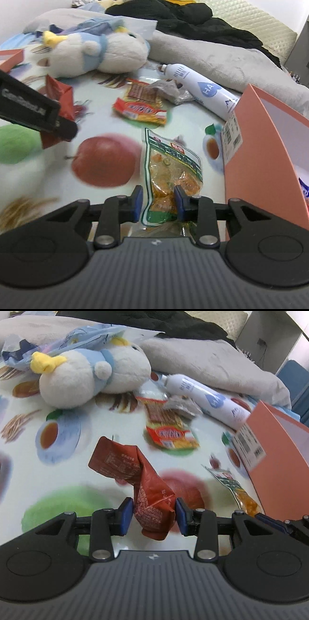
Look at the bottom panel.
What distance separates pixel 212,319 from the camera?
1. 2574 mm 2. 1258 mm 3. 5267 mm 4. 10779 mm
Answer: 2
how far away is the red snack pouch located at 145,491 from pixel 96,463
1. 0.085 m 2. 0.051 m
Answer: 2
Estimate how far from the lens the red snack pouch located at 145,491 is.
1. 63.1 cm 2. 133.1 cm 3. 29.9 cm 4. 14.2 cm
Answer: 4
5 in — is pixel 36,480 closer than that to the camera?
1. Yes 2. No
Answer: 2
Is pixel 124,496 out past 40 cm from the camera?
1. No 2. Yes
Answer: 1
